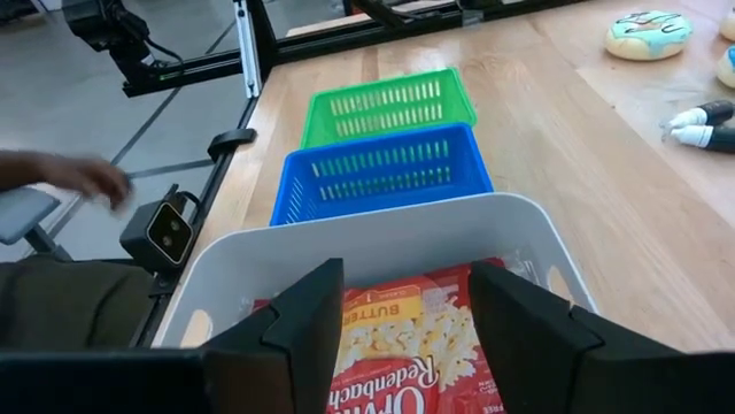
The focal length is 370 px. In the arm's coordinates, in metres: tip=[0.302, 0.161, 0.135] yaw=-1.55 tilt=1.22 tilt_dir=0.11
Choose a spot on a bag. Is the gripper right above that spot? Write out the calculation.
Bag: at (427, 340)
Where the gripper would land: (443, 397)
Offset right in the picture ≈ -0.003 m
Offset up in the picture ≈ 0.030 m
Picture right, in the arm's axes = (cos(yaw), sin(yaw)) = (cos(-1.55), sin(-1.55)) = (0.021, -1.000)
Picture up, in the arm's axes = (-sin(yaw), cos(yaw)) = (1.000, 0.021)
Move = offset right × picture right + offset up × picture up = -0.003 × (0.021, -1.000) + 0.030 × (1.000, 0.021) = (0.030, 0.004) m
Goal = tip + move = (0.302, 0.161) + (0.030, 0.004) = (0.332, 0.165) m
Length of the move = √(0.030² + 0.004²) = 0.030 m
Lined up (within 0.02 m)? 0.030 ≥ 0.02, so no
